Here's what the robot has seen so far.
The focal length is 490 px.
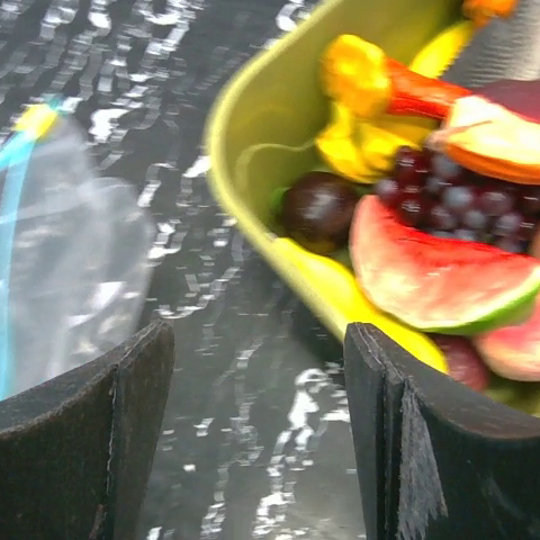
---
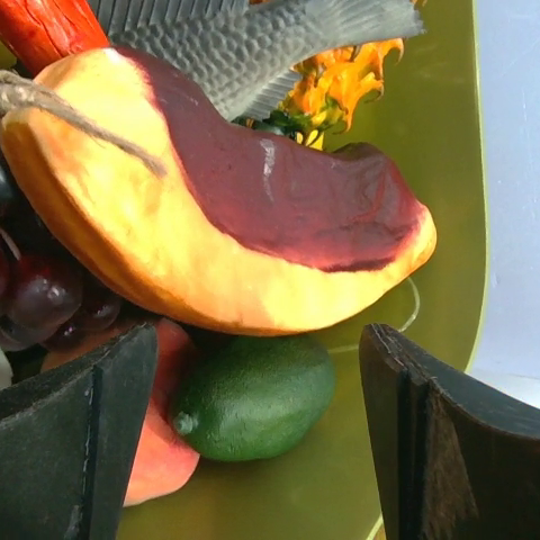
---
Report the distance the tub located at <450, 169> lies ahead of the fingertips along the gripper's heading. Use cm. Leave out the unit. 15.2
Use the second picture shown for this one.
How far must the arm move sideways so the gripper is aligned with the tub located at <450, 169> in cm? right 11.1
